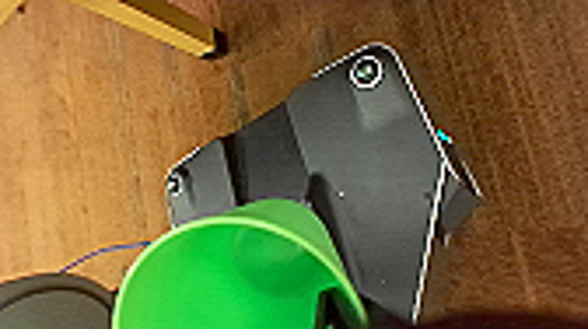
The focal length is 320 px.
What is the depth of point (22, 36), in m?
1.872
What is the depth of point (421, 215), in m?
0.479
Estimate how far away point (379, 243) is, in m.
0.509
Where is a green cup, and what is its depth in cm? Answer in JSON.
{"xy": [236, 271], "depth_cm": 18.5}
